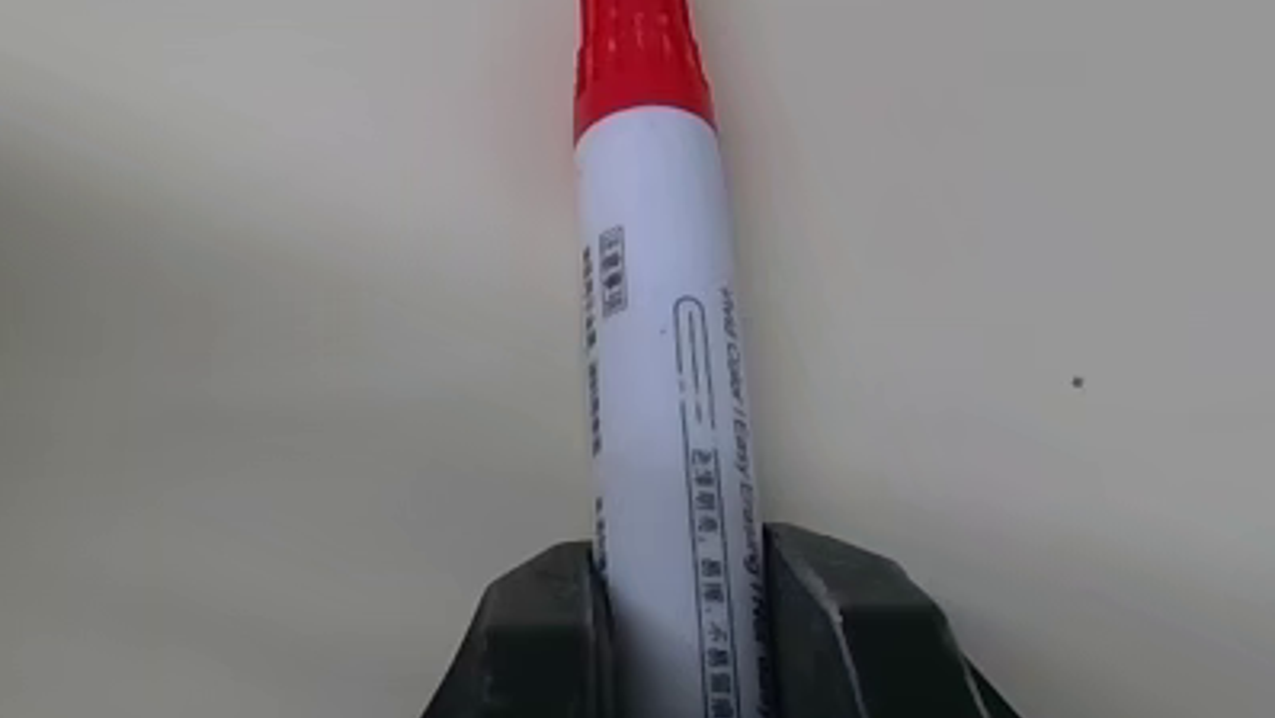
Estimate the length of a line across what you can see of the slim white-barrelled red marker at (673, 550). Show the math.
Actual size ≈ 1.2 cm
Endpoints: (597, 556), (760, 545)
Apparent size = √((760 − 597)² + (556 − 545)²) = 163 px
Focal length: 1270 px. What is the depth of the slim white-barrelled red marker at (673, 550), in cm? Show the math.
Depth = focal length × actual size / apparent size = 1270 × 1.2 / 163 = 9.3 cm
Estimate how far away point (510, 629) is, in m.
0.078
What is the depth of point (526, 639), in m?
0.077
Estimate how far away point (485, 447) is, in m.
0.114
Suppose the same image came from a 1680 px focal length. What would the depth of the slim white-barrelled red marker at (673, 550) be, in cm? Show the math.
Depth = focal length × actual size / apparent size = 1680 × 1.2 / 163 = 12.4 cm
